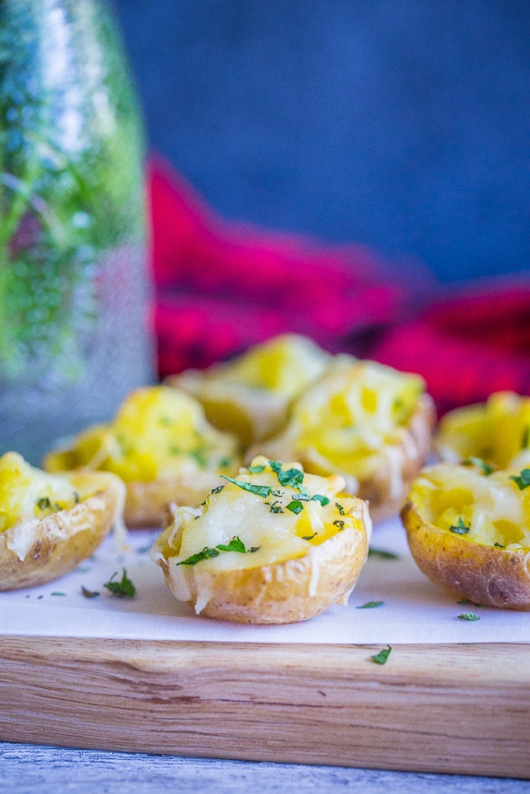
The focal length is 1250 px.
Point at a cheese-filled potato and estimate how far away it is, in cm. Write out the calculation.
Pixel: (267, 545)
Opposite edges: (160, 566), (370, 525)
Apparent span = sqrt((370 - 160)^2 + (566 - 525)^2) = 214 px
Physical span ≈ 5.2 cm
Depth = focal length * physical span / apparent span = 1250 * 5.2 / 214 = 30.4 cm
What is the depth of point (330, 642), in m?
0.295
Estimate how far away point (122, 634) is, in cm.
30.1
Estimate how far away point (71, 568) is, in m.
0.335
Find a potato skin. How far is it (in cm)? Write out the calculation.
Pixel: (277, 583)
Opposite edges: (179, 599), (363, 564)
Apparent span = sqrt((363 - 179)^2 + (599 - 564)^2) = 187 px
Physical span ≈ 4.4 cm
Depth = focal length * physical span / apparent span = 1250 * 4.4 / 187 = 29.4 cm
